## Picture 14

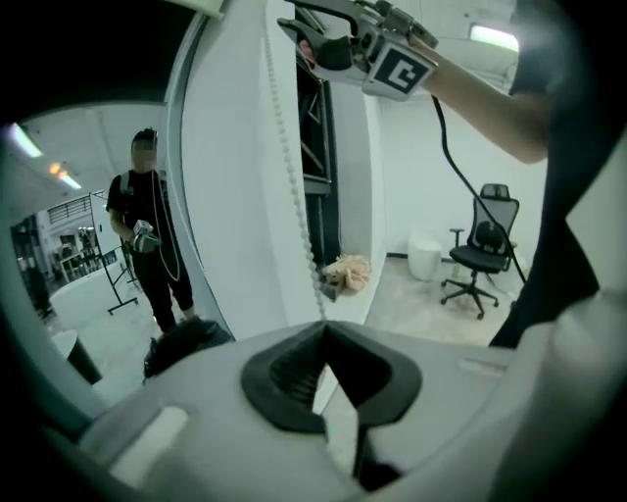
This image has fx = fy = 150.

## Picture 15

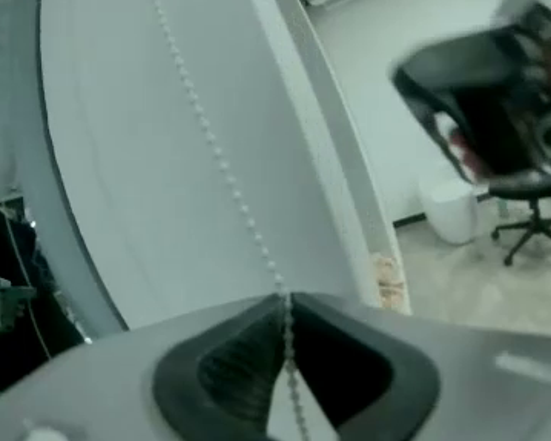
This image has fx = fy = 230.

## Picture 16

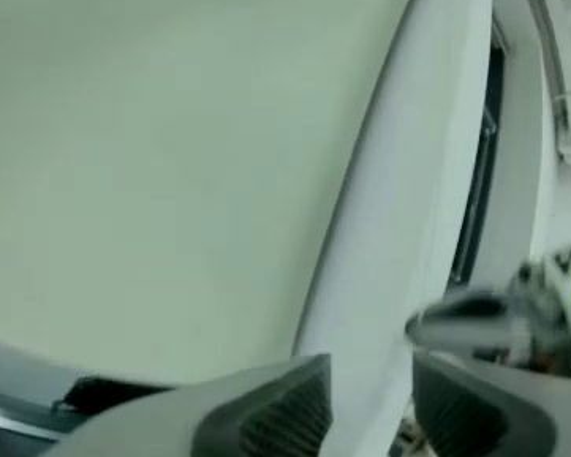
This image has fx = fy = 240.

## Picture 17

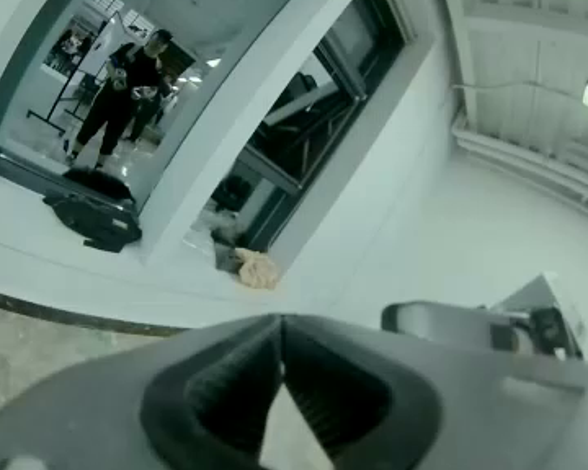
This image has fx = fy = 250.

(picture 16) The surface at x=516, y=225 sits 658 mm from the camera.
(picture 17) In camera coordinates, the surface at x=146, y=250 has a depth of 897 mm.
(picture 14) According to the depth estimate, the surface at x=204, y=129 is 192 mm from the camera.
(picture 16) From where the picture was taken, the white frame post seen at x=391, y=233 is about 266 mm away.
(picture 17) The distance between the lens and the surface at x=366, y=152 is 1402 mm.
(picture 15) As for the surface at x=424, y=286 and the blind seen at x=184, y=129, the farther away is the surface at x=424, y=286.
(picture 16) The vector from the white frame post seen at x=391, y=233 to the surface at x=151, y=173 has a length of 273 mm.
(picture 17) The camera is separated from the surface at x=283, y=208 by 1642 mm.
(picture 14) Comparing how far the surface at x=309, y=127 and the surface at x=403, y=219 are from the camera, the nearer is the surface at x=309, y=127.
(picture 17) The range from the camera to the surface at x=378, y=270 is 2543 mm.
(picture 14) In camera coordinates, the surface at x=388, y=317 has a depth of 1149 mm.
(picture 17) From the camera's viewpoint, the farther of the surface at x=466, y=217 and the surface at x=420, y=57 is the surface at x=466, y=217.
